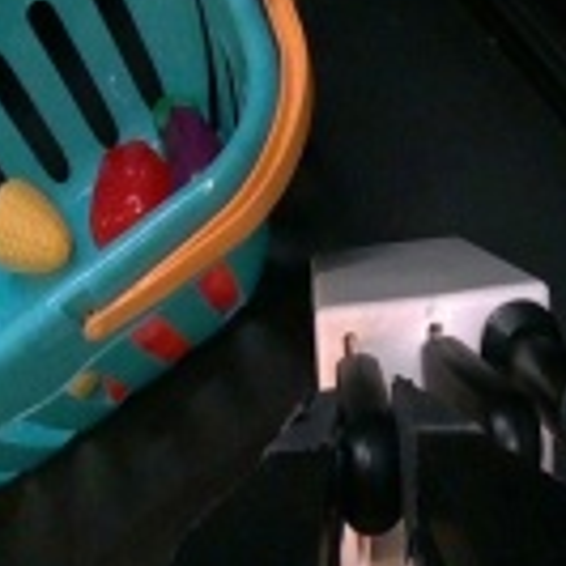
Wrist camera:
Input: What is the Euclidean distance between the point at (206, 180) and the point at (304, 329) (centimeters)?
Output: Approximately 13.6 cm.
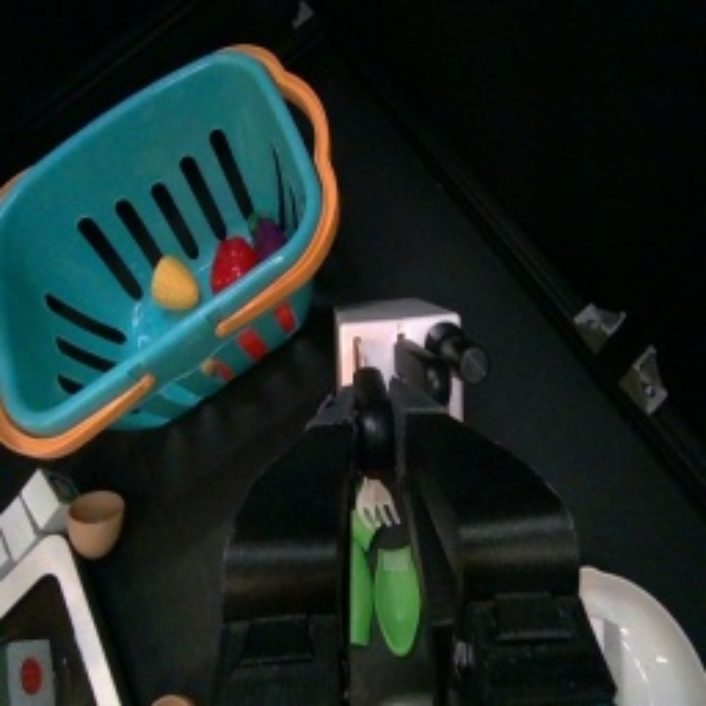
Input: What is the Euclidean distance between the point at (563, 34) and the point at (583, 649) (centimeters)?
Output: Approximately 27.9 cm.
